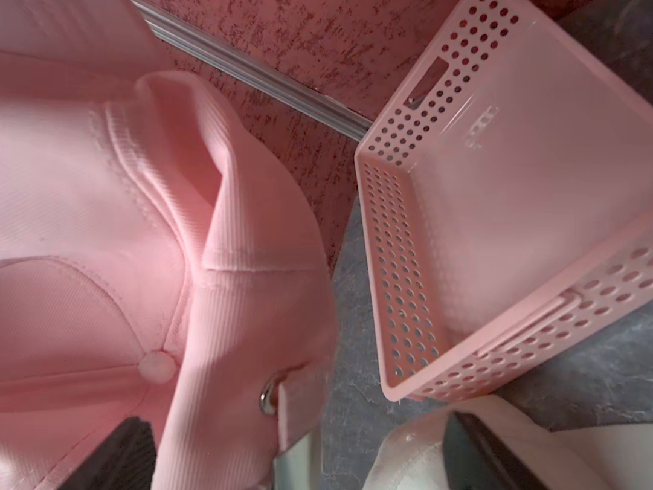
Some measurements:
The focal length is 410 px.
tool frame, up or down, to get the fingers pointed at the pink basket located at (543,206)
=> Down
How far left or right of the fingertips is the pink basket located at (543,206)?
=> Right by 0.214 meters
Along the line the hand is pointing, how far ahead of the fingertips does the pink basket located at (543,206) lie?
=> 0.254 meters
